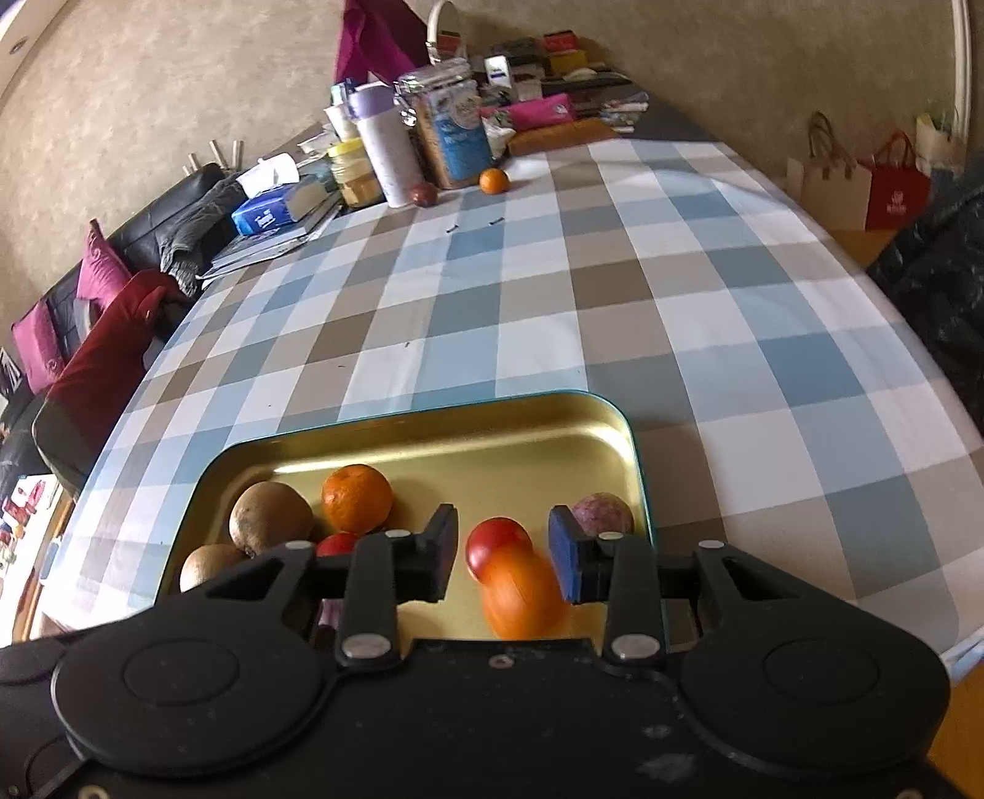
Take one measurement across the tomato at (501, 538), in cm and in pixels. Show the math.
Physical size ≈ 3.2 cm
Opposite edges: (466, 560), (522, 527)
Apparent size = √((522 - 466)² + (560 - 527)²) = 65 px
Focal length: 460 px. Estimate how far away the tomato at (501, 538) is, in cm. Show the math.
Depth = focal length · physical size / apparent size = 460 · 3.2 / 65 = 22.6 cm
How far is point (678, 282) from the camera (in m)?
0.350
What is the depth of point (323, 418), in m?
0.345
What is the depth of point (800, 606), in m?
0.058
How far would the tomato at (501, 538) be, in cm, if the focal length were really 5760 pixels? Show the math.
Depth = focal length · physical size / apparent size = 5760 · 3.2 / 65 = 283.6 cm
